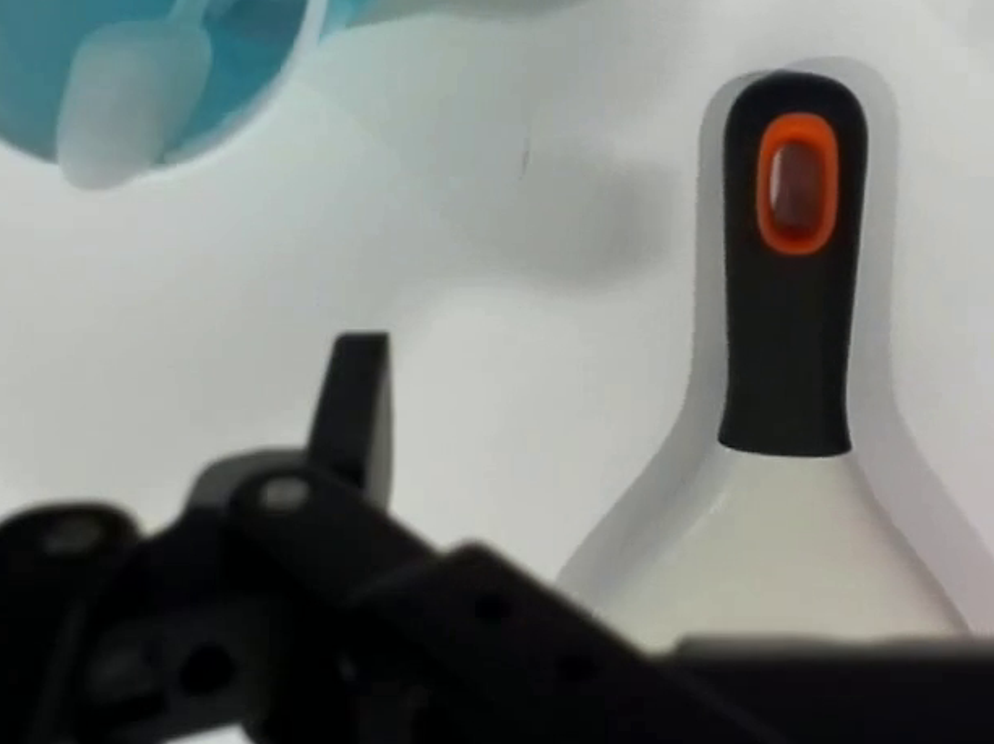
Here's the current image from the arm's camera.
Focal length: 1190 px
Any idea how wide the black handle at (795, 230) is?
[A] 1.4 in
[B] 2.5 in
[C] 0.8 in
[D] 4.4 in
A
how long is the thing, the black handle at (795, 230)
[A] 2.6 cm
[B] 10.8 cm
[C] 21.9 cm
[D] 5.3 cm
B
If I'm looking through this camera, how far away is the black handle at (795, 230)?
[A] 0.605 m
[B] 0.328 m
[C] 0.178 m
B
